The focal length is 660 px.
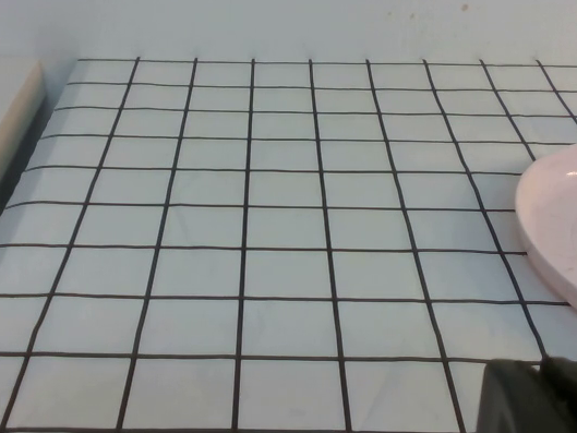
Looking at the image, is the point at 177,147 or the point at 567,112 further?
the point at 567,112

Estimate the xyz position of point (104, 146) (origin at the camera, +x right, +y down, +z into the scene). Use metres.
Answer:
(-0.141, -0.053, 0.509)

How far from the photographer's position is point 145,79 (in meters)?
0.599

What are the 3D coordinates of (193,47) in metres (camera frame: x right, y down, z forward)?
(-0.088, -0.157, 0.623)

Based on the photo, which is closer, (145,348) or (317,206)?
(145,348)

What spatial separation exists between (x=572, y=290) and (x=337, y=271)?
0.453 feet

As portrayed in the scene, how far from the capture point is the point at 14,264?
40.2 centimetres

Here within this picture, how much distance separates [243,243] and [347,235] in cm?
7.0

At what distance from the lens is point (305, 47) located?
633 mm

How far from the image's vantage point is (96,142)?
51.3cm

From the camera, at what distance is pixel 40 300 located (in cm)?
38.1

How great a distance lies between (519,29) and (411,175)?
237 mm

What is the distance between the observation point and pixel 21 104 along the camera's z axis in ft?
1.818

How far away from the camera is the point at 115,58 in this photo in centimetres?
62.5

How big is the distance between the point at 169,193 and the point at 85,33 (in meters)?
0.226

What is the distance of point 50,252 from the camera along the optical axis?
0.413 m

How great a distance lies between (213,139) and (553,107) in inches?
11.97

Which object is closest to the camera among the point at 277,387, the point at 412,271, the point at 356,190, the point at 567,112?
the point at 277,387

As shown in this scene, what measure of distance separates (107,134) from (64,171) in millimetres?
56

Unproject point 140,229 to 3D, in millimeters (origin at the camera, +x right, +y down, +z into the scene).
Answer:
(-97, 9, 435)

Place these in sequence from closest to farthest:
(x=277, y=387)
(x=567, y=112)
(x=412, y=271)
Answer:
(x=277, y=387) → (x=412, y=271) → (x=567, y=112)

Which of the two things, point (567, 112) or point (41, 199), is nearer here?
point (41, 199)

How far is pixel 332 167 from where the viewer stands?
1.654 ft
